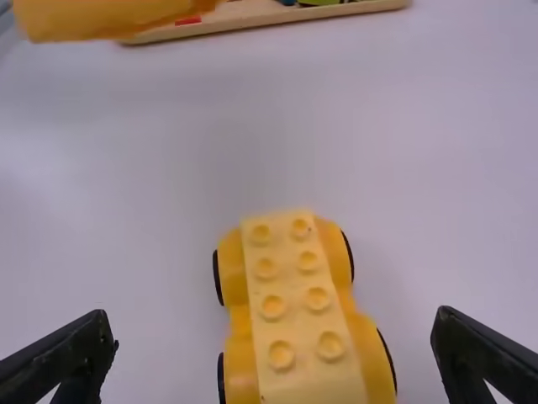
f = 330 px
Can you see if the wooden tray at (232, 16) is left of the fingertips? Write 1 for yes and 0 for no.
1
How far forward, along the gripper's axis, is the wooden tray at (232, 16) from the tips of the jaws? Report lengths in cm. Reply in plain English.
That'd be 40.9 cm.
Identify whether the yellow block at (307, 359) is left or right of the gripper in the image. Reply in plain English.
Right.
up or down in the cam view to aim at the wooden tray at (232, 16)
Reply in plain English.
Should be up.
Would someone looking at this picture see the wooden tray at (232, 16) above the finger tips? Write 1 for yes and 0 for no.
1.
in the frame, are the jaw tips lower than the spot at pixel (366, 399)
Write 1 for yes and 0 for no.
0.
